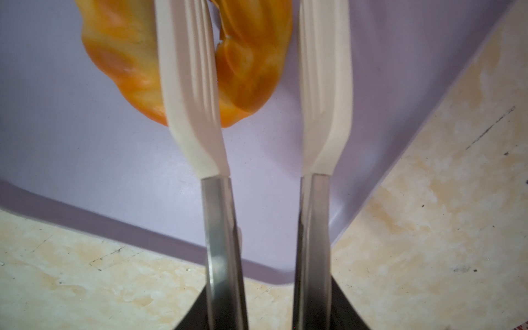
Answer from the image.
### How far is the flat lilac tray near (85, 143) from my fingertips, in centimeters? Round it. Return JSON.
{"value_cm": 14}

